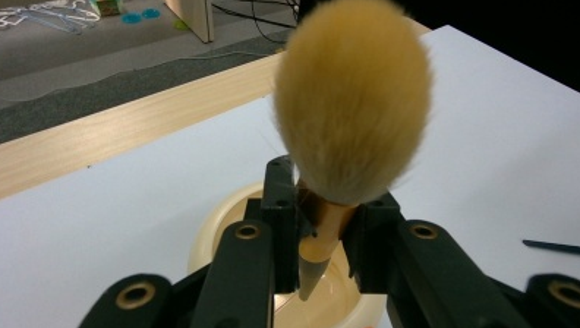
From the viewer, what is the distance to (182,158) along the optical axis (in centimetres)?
31.4

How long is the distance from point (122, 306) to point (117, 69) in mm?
1686

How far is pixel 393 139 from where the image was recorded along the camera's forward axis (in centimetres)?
5.9

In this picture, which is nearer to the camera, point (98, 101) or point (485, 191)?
point (485, 191)

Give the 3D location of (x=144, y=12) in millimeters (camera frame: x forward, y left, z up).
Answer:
(1837, 854, 888)

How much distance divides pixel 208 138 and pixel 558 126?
1.418 ft

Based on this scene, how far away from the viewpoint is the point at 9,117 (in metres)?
1.226

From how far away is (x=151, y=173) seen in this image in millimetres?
300

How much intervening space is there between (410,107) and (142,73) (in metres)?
1.632

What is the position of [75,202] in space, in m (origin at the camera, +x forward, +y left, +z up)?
(0.274, 0.186, -0.034)

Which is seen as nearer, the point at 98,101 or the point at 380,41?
the point at 380,41

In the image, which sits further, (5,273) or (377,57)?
(5,273)

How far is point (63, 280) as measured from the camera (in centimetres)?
23.3

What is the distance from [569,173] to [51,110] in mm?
1587

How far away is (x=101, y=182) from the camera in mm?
289

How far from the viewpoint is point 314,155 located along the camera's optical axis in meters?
0.064

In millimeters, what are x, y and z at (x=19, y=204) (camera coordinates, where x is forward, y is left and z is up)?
(269, 230, -34)

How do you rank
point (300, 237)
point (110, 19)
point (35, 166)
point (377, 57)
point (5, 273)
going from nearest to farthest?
point (377, 57), point (300, 237), point (5, 273), point (35, 166), point (110, 19)

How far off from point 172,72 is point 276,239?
158.3cm

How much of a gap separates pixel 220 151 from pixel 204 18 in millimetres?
1488

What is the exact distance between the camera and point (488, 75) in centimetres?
46.5

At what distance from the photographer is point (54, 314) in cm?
21.8

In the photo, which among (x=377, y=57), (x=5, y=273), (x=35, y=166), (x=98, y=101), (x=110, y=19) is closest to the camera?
(x=377, y=57)
